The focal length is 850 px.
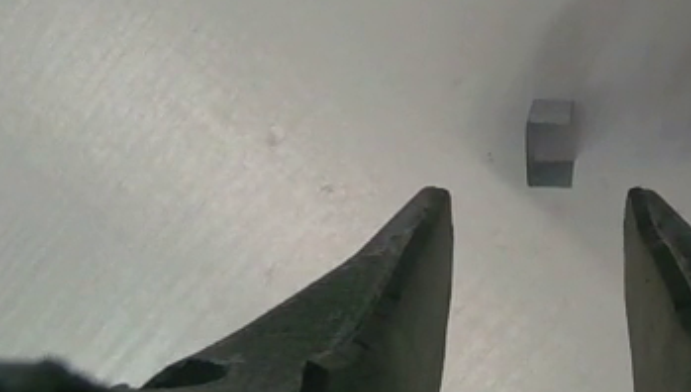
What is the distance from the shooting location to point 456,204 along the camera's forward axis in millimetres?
167

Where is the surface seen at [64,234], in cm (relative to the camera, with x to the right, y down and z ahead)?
(-5.6, 0.7, 19.4)

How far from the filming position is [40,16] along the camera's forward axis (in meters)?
0.18

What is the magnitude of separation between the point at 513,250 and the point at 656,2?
0.06 metres

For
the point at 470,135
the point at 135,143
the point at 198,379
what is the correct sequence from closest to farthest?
the point at 198,379 < the point at 470,135 < the point at 135,143

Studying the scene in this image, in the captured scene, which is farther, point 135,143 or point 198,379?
point 135,143

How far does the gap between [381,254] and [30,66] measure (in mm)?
99

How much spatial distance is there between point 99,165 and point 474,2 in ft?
0.27

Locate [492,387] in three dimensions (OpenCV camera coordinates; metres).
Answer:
(0.031, 0.040, 0.180)

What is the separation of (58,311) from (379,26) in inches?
3.79

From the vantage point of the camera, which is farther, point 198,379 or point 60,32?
point 60,32

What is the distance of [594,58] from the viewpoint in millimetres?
147

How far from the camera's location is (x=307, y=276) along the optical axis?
0.597ft

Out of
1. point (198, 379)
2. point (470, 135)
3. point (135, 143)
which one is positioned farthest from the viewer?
point (135, 143)

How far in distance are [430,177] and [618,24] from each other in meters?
0.05

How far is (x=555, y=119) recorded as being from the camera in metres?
0.15

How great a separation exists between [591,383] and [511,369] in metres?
0.02

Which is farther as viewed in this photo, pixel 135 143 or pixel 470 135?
pixel 135 143

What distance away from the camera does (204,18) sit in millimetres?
166

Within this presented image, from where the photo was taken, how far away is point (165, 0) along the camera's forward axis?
0.549 feet

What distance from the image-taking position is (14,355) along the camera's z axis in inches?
8.27

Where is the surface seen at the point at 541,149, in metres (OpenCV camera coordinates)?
(0.036, -0.008, 0.156)

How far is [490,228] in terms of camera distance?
166 mm
